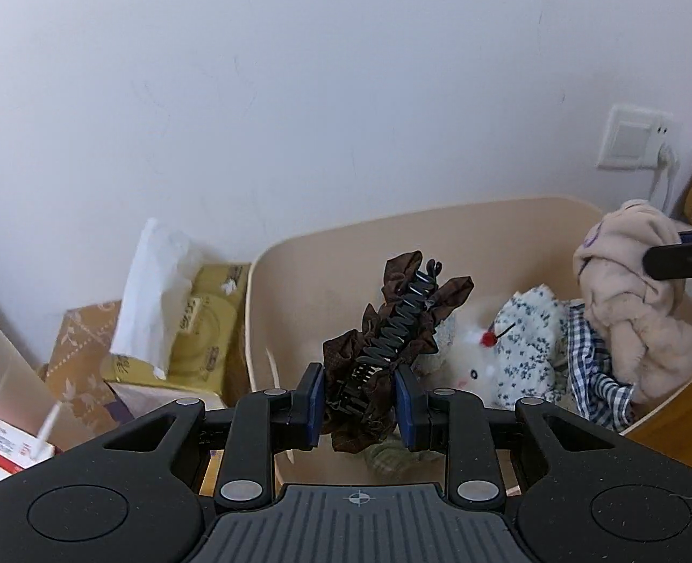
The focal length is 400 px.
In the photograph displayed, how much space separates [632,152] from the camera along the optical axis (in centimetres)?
38.1

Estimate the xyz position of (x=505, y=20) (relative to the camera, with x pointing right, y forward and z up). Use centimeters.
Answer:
(12.9, 26.2, 21.6)

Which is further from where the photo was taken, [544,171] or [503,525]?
[544,171]

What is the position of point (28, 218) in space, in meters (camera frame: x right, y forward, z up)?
(-0.301, 0.288, 0.058)

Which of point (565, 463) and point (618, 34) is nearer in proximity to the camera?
point (565, 463)

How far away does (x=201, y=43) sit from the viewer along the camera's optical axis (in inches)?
9.51

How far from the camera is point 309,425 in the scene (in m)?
0.097

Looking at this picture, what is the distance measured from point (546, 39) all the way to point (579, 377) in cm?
28.9

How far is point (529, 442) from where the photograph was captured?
0.250ft

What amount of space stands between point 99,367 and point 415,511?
340mm

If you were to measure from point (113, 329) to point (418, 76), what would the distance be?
13.86 inches

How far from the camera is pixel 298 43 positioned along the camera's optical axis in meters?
0.256

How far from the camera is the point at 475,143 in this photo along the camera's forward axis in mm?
341

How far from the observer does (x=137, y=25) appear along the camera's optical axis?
0.722 ft

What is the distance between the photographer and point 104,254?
332 millimetres

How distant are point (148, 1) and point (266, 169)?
0.171m

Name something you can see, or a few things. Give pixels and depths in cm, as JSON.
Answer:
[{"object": "open beige plastic storage bin", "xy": [470, 226], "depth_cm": 28.0}, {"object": "red nose", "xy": [490, 339], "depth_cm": 21.0}, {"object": "blue checked cloth", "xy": [592, 371], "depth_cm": 19.1}, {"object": "blue floral cloth", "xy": [528, 335], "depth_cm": 21.9}]

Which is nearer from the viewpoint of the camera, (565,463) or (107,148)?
(565,463)
